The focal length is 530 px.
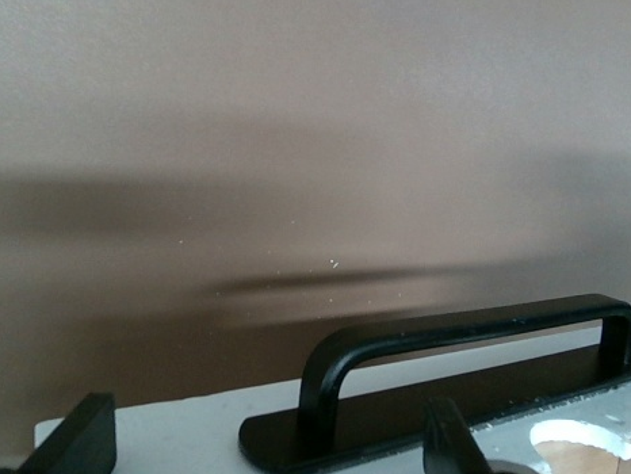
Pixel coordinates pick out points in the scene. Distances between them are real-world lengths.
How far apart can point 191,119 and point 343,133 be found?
0.312 ft

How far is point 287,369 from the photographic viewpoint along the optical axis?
0.34m

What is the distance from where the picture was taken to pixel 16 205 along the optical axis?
0.24 metres

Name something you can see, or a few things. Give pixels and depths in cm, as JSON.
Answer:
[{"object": "handle", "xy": [465, 332], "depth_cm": 18.4}]

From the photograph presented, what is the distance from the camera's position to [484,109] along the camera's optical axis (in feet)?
1.22

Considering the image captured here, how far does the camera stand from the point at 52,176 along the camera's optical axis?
246 mm

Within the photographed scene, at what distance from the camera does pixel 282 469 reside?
0.15 metres

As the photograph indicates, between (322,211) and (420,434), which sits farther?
(322,211)

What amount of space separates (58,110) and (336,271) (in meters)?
0.19

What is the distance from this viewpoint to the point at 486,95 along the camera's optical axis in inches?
14.57

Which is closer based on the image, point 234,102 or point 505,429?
point 505,429

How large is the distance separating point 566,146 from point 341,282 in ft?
0.75

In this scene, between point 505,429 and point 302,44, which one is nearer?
point 505,429

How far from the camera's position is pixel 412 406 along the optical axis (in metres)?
0.18

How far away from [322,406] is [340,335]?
22 mm

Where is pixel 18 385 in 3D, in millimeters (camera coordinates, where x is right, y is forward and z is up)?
(-149, 262, -74)

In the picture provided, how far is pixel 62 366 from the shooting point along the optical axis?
0.27 meters

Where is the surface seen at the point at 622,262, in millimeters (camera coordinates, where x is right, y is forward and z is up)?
(290, 500, -23)
